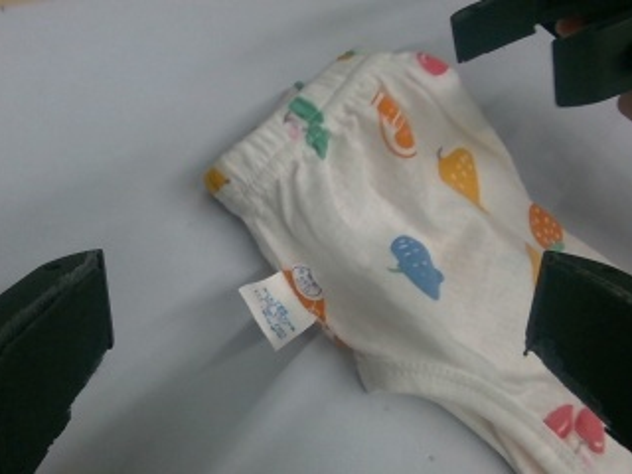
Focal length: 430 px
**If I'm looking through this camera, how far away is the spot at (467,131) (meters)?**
about 0.200m

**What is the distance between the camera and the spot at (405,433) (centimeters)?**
about 15.0cm

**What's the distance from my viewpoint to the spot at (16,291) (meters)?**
about 0.065m

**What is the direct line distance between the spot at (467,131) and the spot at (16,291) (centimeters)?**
about 18.7cm

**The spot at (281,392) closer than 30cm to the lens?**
yes

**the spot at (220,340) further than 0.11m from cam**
yes

